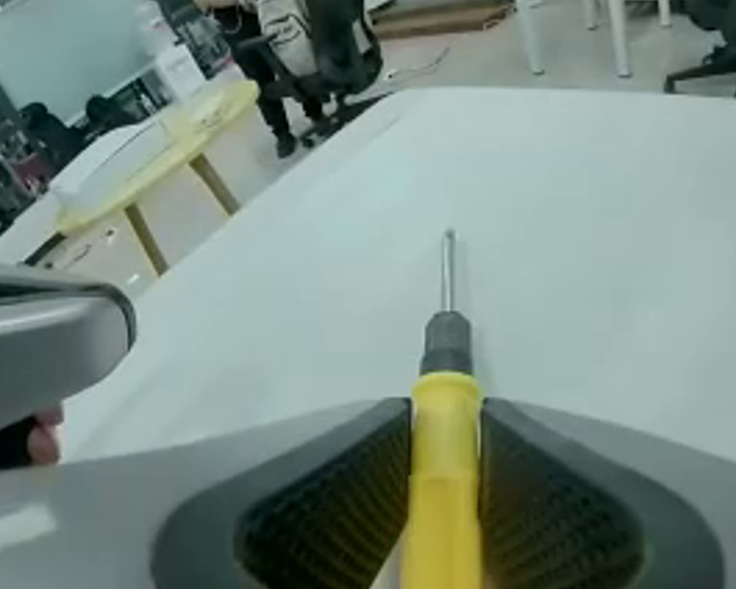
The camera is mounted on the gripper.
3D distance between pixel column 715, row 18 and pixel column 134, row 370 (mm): 1611
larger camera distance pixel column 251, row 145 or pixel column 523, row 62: pixel column 251, row 145
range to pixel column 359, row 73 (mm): 1878
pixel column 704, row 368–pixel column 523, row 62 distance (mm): 2567
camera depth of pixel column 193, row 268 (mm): 270
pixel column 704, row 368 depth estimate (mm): 99
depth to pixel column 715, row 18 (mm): 843
